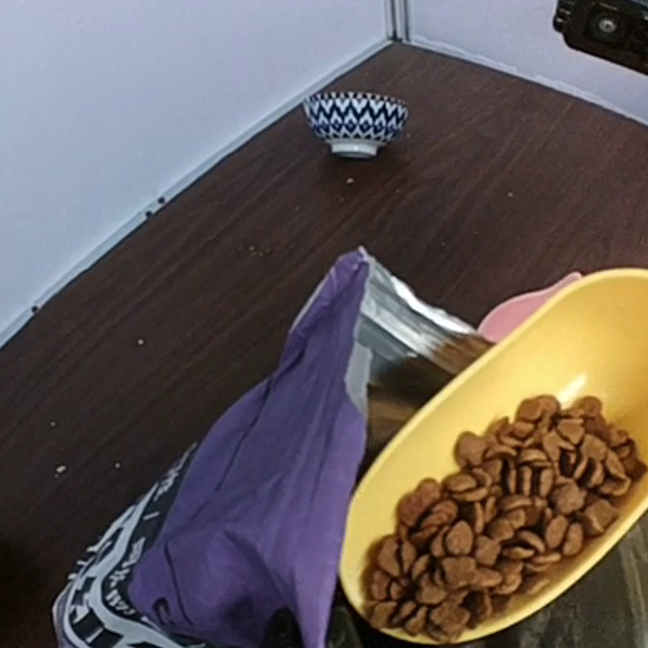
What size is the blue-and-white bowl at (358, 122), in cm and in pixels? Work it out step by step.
True size ~ 10.1 cm
Opposite edges: (309, 125), (405, 125)
Size in pixels = 405 - 309 = 96 px
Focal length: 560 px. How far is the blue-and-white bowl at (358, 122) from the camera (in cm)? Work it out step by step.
Distance from the camera = focal length * true size / size in pixels = 560 * 10.1 / 96 = 58.9 cm
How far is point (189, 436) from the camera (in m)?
0.442
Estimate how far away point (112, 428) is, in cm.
45.7
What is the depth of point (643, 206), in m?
0.516
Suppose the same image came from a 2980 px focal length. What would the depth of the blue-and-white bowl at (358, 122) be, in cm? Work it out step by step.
Distance from the camera = focal length * true size / size in pixels = 2980 * 10.1 / 96 = 313.5 cm
